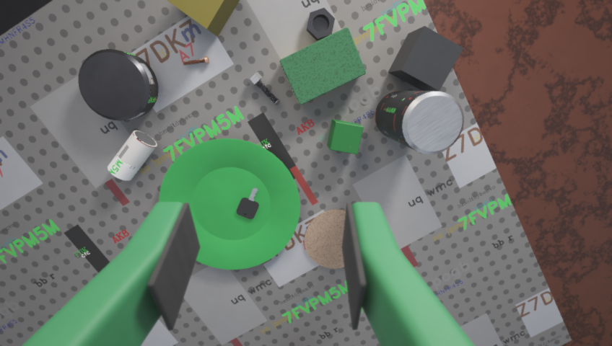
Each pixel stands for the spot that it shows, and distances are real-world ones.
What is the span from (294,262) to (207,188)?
174mm

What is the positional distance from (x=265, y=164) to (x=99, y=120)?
0.230 metres

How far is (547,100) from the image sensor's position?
1269 mm

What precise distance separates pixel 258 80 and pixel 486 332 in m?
0.558

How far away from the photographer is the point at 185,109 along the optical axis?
1.445 feet

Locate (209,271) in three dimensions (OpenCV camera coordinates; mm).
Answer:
(-149, 152, 503)

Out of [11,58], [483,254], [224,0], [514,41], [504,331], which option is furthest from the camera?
[514,41]

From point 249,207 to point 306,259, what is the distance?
122 millimetres

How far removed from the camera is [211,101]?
439 mm

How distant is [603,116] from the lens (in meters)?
1.297

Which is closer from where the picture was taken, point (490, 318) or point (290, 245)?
point (290, 245)

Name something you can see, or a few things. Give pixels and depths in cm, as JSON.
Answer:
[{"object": "sponge", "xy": [322, 65], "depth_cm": 40.3}, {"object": "bolt", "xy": [260, 84], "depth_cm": 42.6}, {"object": "plate", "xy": [221, 194], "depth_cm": 46.8}, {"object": "key", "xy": [248, 206], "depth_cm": 47.1}, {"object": "can", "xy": [421, 120], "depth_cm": 33.7}, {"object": "nut", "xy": [328, 19], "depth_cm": 40.5}]

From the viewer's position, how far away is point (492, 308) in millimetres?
546

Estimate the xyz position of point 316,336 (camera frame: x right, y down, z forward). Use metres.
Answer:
(0.017, 0.274, 0.542)

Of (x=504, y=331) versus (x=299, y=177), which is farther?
(x=504, y=331)

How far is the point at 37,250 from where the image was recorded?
0.480 m

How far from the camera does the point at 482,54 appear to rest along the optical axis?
1213 mm

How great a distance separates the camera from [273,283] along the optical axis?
51.3 centimetres
